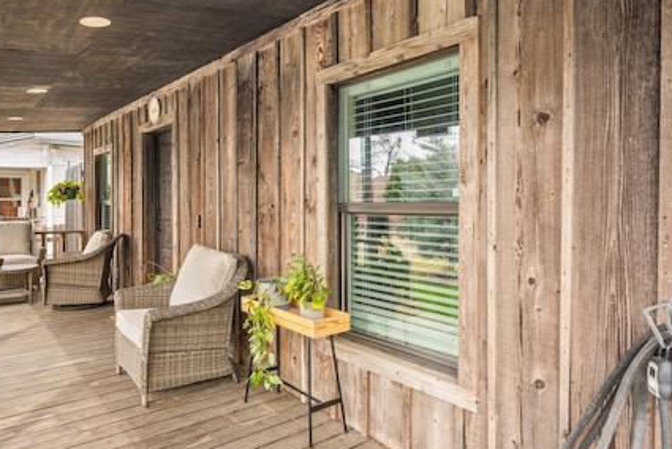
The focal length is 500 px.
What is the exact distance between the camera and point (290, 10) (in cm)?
290

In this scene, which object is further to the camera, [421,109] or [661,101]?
[421,109]

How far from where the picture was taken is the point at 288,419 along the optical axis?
285cm

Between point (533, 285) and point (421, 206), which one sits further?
point (421, 206)

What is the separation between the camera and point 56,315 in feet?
16.8

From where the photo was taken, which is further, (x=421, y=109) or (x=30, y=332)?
(x=30, y=332)

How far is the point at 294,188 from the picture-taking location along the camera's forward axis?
3127 millimetres

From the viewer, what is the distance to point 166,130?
5151 millimetres

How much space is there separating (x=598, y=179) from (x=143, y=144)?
4.82 m

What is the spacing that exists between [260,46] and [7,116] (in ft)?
16.4

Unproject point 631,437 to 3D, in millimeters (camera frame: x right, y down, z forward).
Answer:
(877, 637, 1582)

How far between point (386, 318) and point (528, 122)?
1.27 m

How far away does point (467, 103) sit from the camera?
216 centimetres

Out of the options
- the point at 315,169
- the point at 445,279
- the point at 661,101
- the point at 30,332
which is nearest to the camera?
the point at 661,101

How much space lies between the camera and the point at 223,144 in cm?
386

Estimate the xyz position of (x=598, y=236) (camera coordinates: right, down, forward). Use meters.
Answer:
(0.89, 0.04, 1.80)

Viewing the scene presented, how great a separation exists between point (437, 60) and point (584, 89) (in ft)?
2.47

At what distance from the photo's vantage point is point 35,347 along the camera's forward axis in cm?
401

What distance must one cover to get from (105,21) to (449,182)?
2351mm

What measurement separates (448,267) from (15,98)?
5.34 m

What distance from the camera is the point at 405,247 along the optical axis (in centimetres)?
261

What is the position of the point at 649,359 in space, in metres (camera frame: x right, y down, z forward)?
(0.93, 0.40, 1.58)

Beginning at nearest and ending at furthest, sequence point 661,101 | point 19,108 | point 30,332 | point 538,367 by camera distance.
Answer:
1. point 661,101
2. point 538,367
3. point 30,332
4. point 19,108
